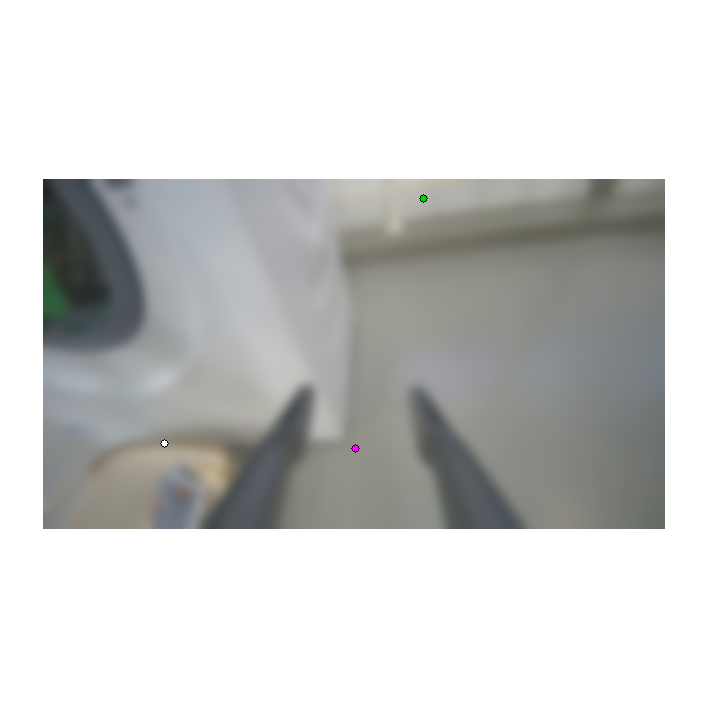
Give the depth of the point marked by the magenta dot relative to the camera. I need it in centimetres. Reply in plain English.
Measured from the camera, the point marked by the magenta dot is 44.4 centimetres away.
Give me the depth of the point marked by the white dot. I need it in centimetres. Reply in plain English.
From the viewpoint of this photo, the point marked by the white dot is 36.9 centimetres away.
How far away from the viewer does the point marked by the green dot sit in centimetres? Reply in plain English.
By my estimate, the point marked by the green dot is 92.0 centimetres from the camera.
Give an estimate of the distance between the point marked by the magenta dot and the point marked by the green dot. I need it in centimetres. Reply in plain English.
A string stretched from the point marked by the magenta dot to the point marked by the green dot would measure 96.4 centimetres.
